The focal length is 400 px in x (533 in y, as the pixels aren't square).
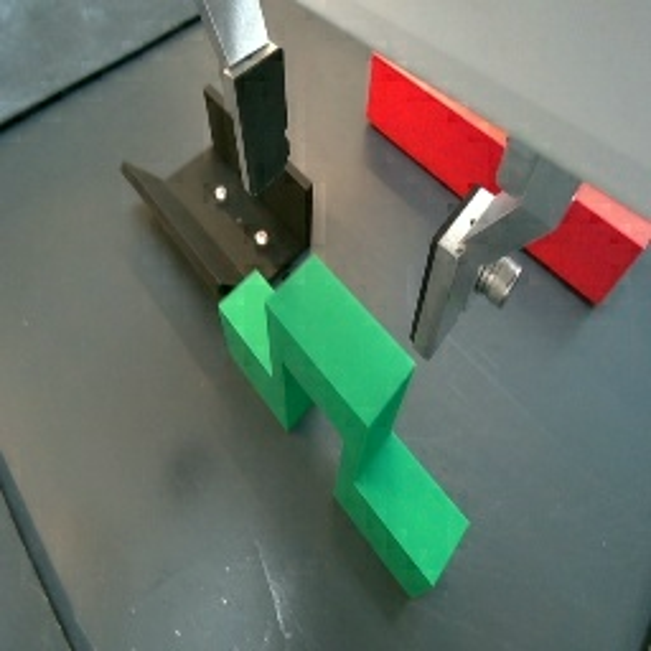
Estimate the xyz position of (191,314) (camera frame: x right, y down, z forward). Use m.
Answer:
(-0.092, -0.006, 0.289)

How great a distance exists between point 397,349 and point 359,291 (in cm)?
13.8

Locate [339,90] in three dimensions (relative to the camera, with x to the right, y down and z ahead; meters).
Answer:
(0.022, -0.179, 0.401)

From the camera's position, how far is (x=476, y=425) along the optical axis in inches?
10.19

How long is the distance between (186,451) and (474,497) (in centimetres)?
17.8

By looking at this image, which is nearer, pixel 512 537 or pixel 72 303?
pixel 512 537

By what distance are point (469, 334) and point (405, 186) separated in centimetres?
11.7

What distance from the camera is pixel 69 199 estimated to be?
0.33 m

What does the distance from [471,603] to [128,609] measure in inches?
7.36

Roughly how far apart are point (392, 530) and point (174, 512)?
12.8cm

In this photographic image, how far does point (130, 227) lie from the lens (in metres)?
0.32

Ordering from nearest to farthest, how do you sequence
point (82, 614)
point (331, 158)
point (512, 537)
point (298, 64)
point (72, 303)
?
point (82, 614) → point (512, 537) → point (72, 303) → point (331, 158) → point (298, 64)

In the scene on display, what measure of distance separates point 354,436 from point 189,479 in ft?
0.41

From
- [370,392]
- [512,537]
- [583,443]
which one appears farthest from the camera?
[583,443]

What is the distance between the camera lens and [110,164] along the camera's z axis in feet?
1.15

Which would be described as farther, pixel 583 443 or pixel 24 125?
pixel 24 125

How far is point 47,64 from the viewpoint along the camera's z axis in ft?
1.23

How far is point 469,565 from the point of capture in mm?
225

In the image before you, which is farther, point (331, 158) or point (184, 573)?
point (331, 158)

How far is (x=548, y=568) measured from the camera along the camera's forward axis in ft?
0.74

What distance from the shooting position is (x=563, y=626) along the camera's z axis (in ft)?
0.70

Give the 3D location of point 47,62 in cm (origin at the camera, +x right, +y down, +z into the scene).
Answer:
(-25.9, -18.9, 37.6)

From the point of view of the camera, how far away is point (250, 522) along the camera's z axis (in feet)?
0.76
